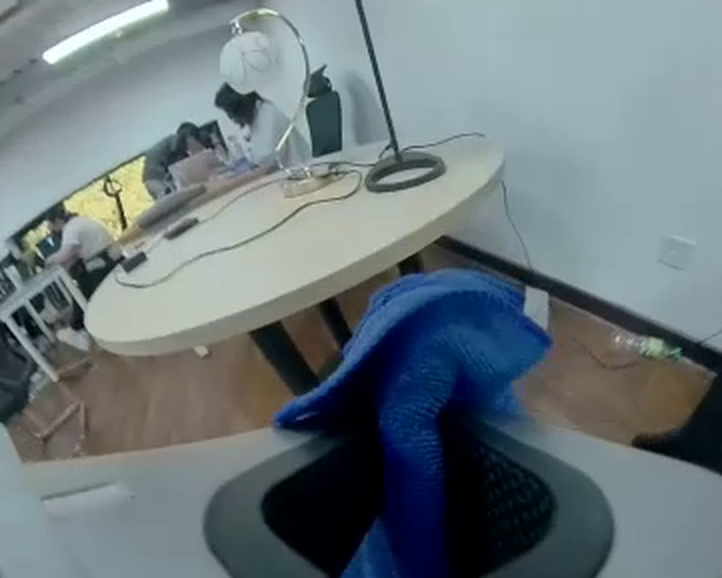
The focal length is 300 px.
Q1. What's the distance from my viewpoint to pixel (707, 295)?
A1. 438 mm

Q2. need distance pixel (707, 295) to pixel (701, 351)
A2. 150 mm

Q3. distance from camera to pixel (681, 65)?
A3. 286 mm

